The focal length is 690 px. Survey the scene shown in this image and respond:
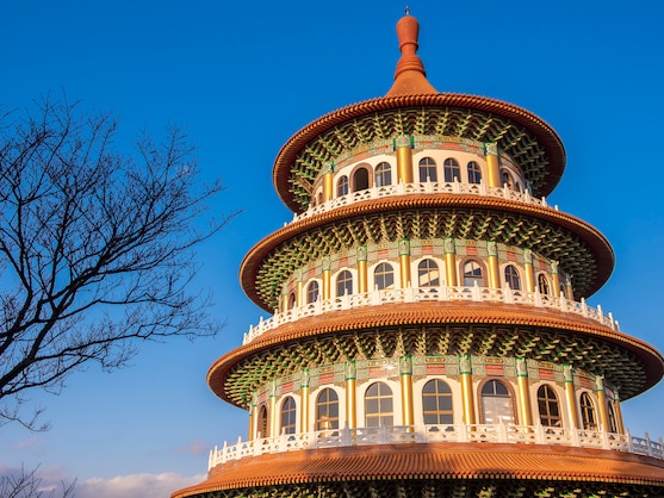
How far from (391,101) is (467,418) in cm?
1211

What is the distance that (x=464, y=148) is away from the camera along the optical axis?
88.7 feet

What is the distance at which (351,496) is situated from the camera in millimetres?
18083

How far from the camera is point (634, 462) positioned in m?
19.8

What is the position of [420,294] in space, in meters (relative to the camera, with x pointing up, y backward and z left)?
(-1.47, -22.07, -2.83)

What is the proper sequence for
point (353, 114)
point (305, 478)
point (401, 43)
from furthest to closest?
point (401, 43) > point (353, 114) > point (305, 478)

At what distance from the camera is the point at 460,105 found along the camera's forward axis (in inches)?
1029

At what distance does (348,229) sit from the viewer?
81.6 ft

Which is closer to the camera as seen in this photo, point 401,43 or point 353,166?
point 353,166

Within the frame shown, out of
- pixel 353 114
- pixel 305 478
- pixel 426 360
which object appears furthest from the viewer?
pixel 353 114

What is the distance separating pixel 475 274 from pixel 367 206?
4.52 m

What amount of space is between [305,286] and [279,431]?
5.82m

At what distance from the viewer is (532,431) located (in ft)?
64.3

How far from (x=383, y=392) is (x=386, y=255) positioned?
530cm

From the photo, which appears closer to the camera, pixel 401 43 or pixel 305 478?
pixel 305 478

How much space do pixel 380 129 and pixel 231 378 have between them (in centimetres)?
1123

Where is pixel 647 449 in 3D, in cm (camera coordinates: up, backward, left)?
(-612, -2103, -963)

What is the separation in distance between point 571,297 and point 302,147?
12511mm

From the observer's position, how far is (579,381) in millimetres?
22705

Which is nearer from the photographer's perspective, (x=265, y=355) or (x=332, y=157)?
(x=265, y=355)

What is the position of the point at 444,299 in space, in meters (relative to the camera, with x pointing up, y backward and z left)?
(-1.60, -21.76, -3.54)

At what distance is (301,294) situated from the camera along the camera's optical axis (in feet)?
88.2

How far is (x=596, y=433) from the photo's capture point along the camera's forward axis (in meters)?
19.7
